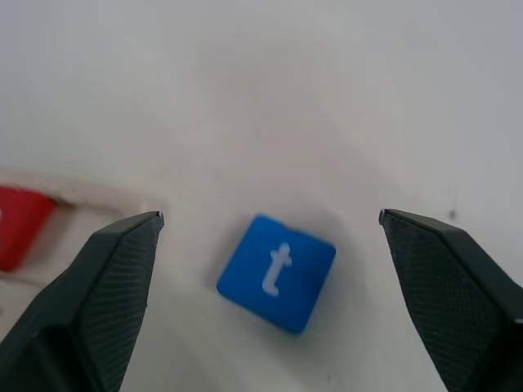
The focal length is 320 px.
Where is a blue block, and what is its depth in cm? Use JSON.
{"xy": [276, 271], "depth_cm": 11.5}
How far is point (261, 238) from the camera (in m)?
0.12
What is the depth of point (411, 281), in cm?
8.5
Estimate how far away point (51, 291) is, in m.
0.06
